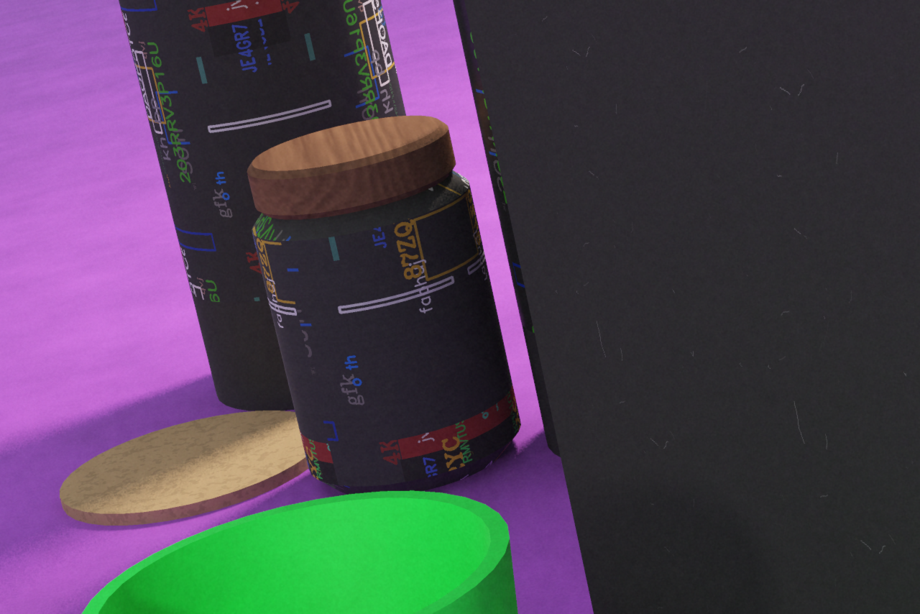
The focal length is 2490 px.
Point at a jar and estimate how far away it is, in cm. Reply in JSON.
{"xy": [383, 305], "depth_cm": 72.8}
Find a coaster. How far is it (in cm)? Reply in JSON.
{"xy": [187, 469], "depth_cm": 80.5}
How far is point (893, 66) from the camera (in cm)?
37.7
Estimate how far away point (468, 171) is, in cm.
116.4
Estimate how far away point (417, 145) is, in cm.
72.8
